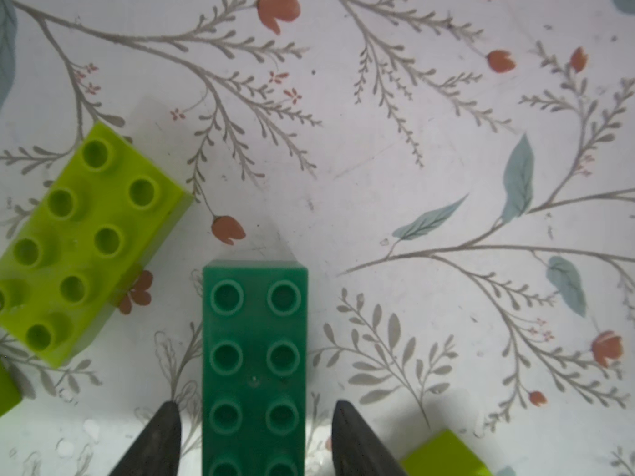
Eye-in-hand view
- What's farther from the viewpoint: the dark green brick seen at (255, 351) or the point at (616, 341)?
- the point at (616, 341)
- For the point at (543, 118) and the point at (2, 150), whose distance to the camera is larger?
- the point at (543, 118)
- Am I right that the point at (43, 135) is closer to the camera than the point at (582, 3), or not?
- yes
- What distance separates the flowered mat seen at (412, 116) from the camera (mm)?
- 111 millimetres
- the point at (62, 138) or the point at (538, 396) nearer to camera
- the point at (62, 138)
